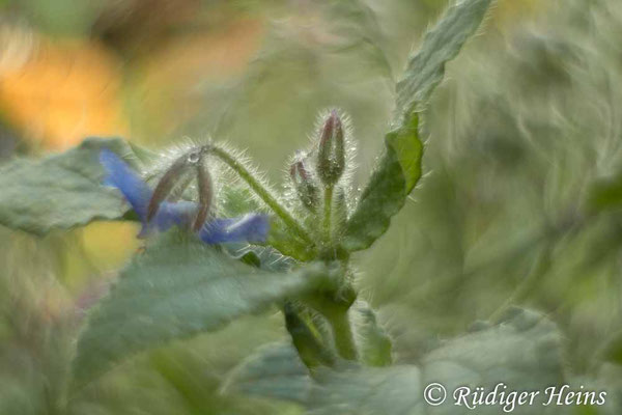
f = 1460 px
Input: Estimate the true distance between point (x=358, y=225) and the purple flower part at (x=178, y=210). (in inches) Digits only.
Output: 1.0
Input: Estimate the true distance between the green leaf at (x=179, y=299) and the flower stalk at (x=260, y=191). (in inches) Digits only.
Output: 1.5
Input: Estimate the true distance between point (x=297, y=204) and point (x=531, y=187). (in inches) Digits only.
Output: 3.9
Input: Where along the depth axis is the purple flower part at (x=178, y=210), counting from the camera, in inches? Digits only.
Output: 7.8
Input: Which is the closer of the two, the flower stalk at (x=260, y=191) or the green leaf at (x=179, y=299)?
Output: green leaf
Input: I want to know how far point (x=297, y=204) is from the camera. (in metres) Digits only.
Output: 0.210
